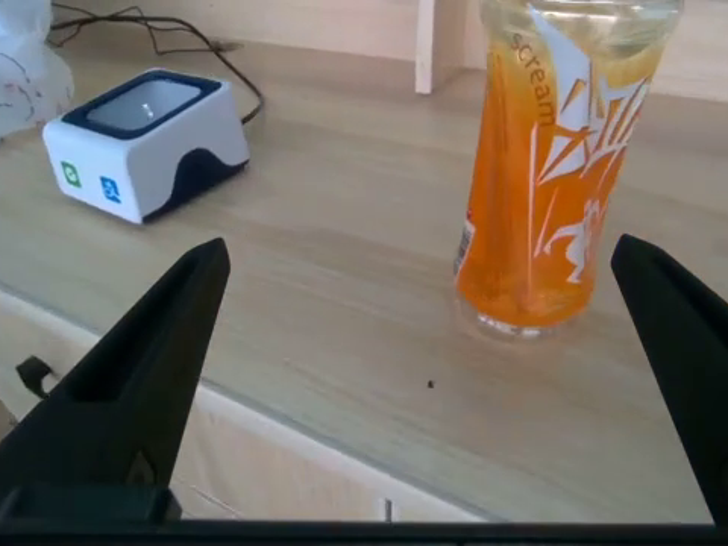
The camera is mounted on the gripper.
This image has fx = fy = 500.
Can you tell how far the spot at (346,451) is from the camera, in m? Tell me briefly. The distance from the camera to the spot at (346,451) is 0.206 metres.
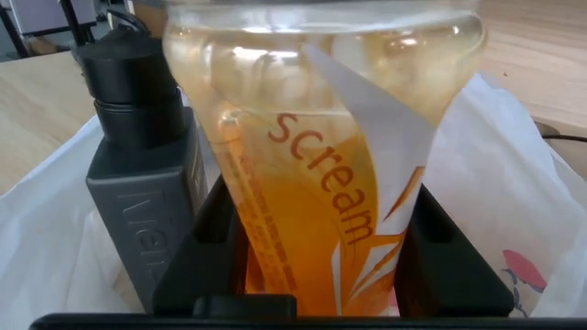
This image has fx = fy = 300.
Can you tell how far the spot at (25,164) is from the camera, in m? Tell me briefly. The distance from the camera to the spot at (25,164) is 0.272 metres.
